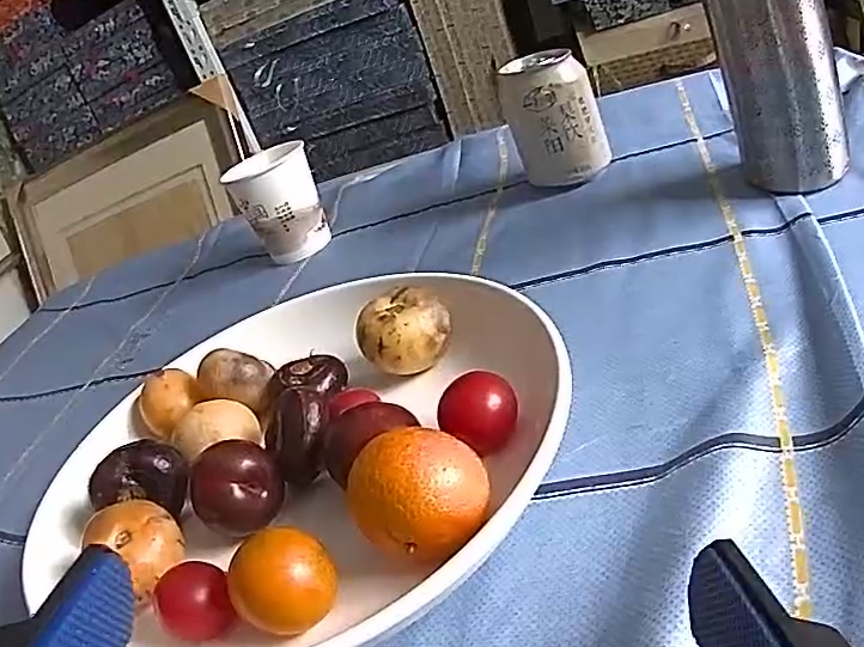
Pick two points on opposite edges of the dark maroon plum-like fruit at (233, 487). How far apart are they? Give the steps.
True size ≈ 3.9 cm
Opposite edges: (190, 487), (284, 487)
Size in the image = 284 - 190 = 94 px
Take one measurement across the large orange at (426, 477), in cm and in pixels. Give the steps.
True size ≈ 4.3 cm
Opposite edges: (389, 551), (448, 434)
Size in the image = √((448 - 389)² + (551 - 434)²) = 131 px
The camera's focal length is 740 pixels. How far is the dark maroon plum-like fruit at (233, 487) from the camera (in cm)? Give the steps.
Depth = focal length × true size / size in the image = 740 × 3.9 / 94 = 30.7 cm
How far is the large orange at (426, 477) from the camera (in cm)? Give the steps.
Depth = focal length × true size / size in the image = 740 × 4.3 / 131 = 24.3 cm
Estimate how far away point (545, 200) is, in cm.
50.6
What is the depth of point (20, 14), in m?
1.443
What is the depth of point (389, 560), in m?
0.260
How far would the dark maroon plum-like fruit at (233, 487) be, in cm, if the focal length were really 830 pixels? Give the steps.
Depth = focal length × true size / size in the image = 830 × 3.9 / 94 = 34.4 cm
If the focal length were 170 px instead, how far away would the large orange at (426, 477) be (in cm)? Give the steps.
Depth = focal length × true size / size in the image = 170 × 4.3 / 131 = 5.6 cm
